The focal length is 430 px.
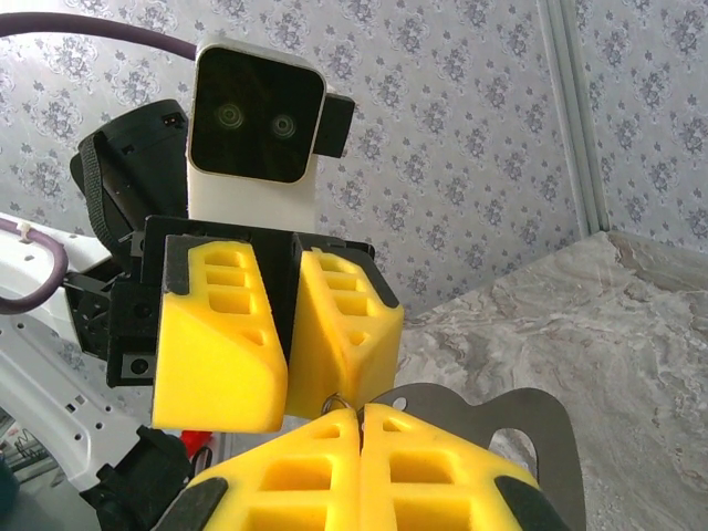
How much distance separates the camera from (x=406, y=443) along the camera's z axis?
7.4 centimetres

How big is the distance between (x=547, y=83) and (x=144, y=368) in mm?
785

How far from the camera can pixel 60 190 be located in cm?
62.1

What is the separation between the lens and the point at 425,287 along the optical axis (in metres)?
0.796

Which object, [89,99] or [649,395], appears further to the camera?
[89,99]

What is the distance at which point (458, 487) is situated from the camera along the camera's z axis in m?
0.061

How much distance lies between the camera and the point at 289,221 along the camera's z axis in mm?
173

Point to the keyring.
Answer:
[329, 403]

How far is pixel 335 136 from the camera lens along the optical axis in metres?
0.164

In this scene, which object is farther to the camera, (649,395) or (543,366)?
(543,366)

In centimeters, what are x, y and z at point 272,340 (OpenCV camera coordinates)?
(-1.9, 1.7, 9.9)

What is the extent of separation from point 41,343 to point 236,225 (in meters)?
0.363

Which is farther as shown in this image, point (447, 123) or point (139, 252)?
point (447, 123)

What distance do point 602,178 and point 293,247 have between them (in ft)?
2.563

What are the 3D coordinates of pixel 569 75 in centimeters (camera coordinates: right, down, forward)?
(35.8, -31.9, 71.8)

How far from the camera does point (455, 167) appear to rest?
744 mm

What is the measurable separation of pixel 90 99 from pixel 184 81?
13.0 cm

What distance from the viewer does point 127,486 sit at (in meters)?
0.393
